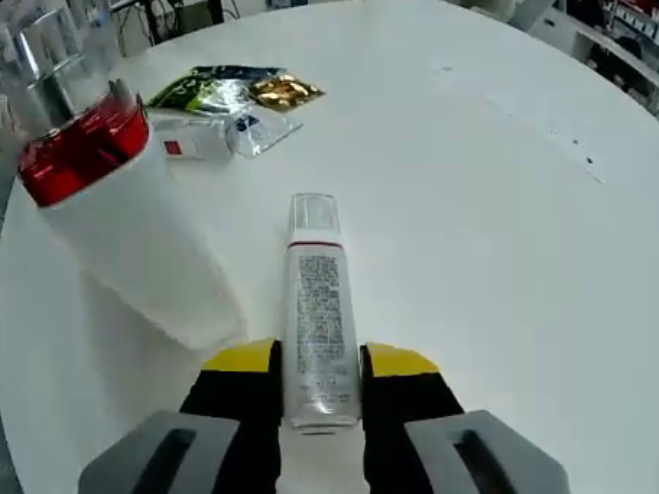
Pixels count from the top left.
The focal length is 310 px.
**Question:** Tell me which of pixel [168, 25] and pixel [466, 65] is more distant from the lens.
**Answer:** Pixel [168, 25].

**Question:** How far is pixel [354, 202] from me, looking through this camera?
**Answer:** 0.209m.

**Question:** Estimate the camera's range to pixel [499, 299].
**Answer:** 0.166m.

